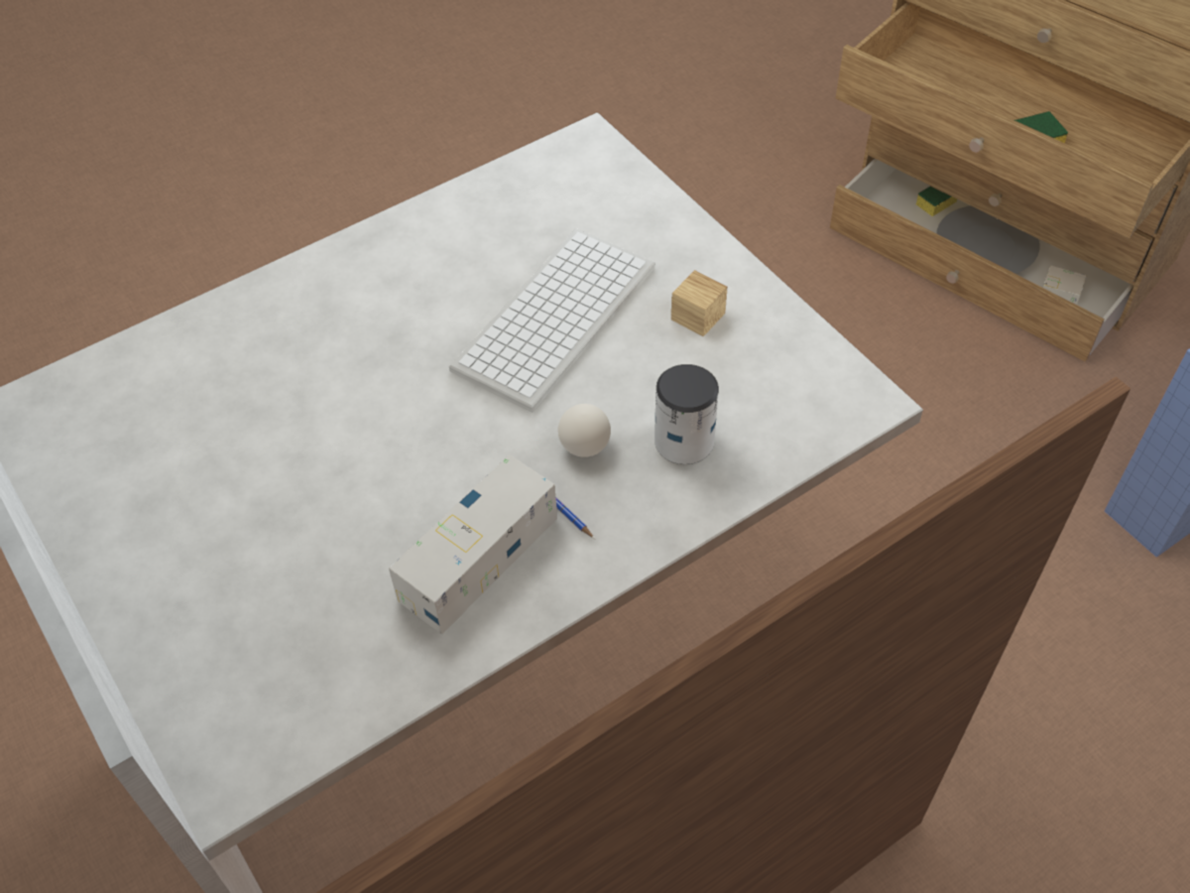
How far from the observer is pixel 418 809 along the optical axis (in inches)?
90.79

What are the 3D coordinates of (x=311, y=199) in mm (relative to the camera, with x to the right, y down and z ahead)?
(-708, -616, 3268)

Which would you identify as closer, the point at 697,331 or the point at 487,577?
the point at 487,577

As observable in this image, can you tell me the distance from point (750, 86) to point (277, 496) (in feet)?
7.625

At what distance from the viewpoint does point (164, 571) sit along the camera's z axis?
152.1 cm

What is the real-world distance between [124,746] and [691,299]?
0.901 meters

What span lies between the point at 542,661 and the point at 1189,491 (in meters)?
1.245

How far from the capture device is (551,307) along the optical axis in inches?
68.52

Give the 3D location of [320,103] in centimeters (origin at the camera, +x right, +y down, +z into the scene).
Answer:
(-73.3, -91.6, 349.6)

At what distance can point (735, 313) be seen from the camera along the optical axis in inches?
68.95

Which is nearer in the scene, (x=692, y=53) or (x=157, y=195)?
(x=157, y=195)

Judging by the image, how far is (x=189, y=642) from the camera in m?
1.463

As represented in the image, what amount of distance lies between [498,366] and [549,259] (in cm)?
20.5

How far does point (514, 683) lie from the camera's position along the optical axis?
2.451 meters

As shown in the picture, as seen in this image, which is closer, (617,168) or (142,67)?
(617,168)

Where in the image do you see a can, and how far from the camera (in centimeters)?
[685, 414], 151.7 centimeters

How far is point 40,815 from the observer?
231.1 cm

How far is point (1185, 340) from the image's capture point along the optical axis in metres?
2.936
